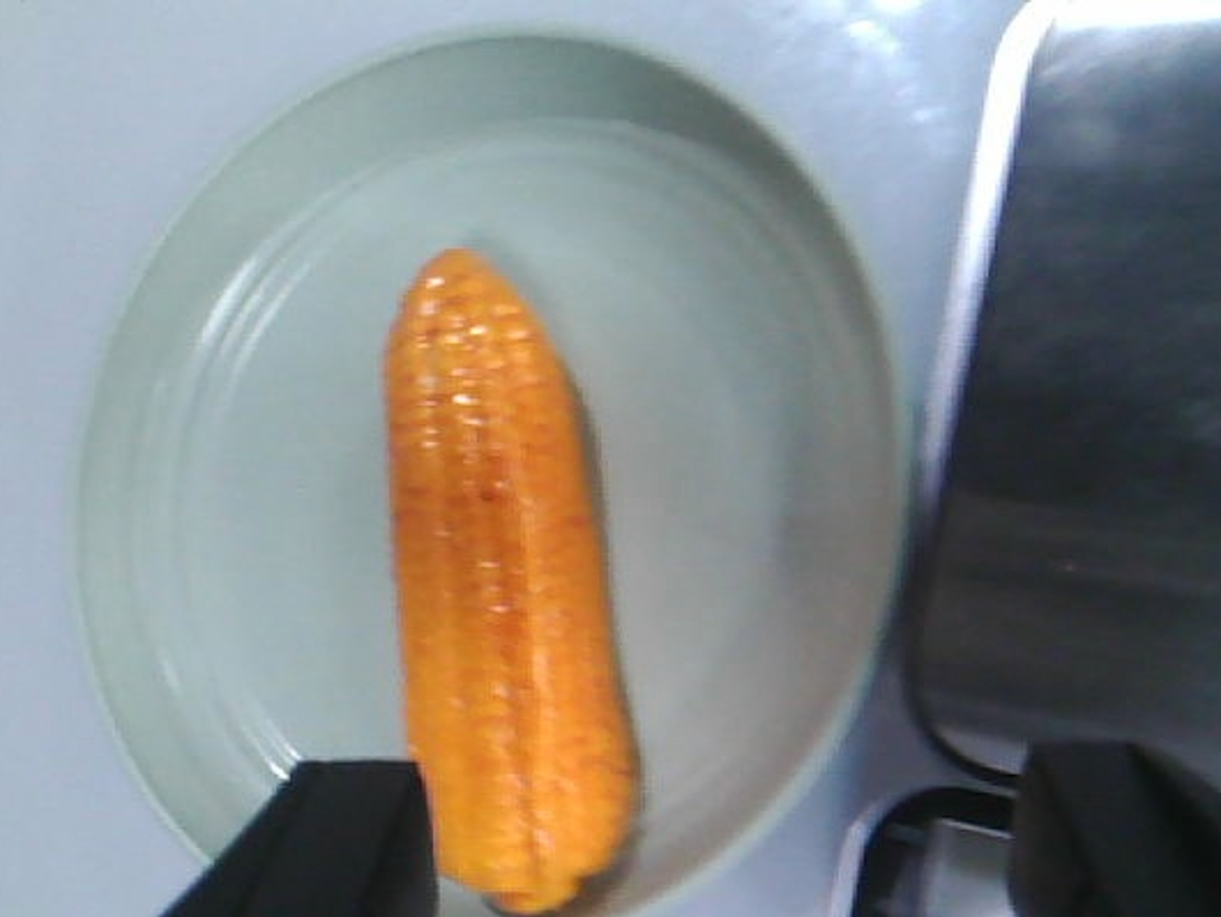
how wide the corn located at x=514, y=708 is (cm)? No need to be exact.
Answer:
4 centimeters
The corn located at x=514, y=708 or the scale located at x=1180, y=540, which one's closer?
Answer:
the scale
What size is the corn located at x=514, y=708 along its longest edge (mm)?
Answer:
134 millimeters
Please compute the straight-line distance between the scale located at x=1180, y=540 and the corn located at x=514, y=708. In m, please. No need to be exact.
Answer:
0.12 meters
